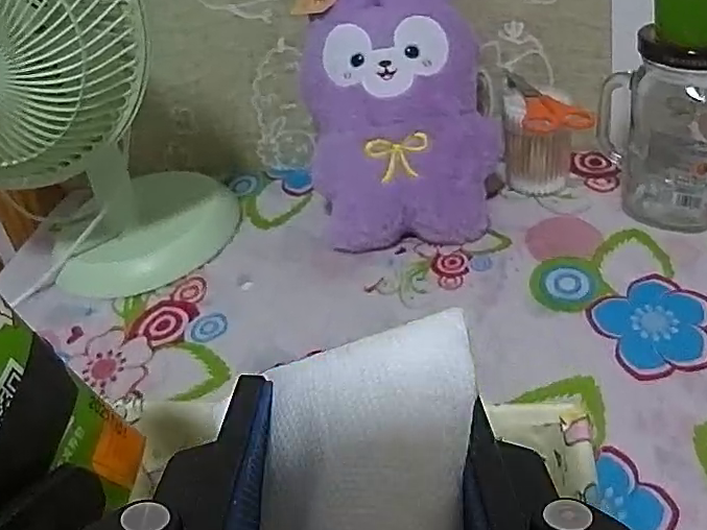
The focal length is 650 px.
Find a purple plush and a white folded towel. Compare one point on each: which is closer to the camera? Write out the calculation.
Purple plush: pixel (400, 113), depth: about 43.5 cm
White folded towel: pixel (369, 457), depth: about 9.4 cm
Compare the depths: 9.4 < 43.5
Closer to the camera: white folded towel
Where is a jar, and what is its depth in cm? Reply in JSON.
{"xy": [677, 135], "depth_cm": 39.2}
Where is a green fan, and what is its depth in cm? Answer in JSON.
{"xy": [4, 70], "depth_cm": 33.0}
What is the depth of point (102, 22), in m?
0.34
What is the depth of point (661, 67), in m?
0.38
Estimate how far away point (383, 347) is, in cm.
10.6
